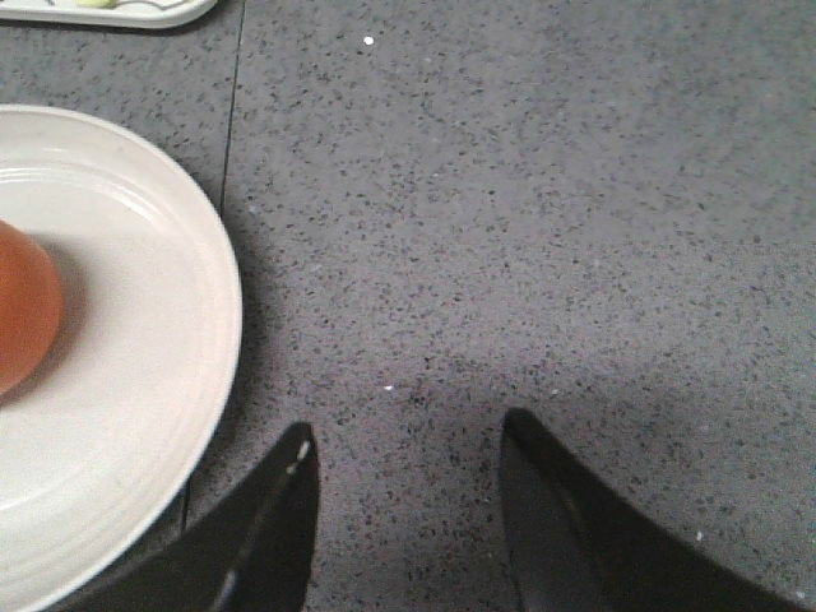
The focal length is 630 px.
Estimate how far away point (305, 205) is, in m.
0.280
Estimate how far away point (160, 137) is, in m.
0.292
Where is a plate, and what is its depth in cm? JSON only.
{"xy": [106, 432], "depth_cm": 23.6}
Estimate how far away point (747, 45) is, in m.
0.332
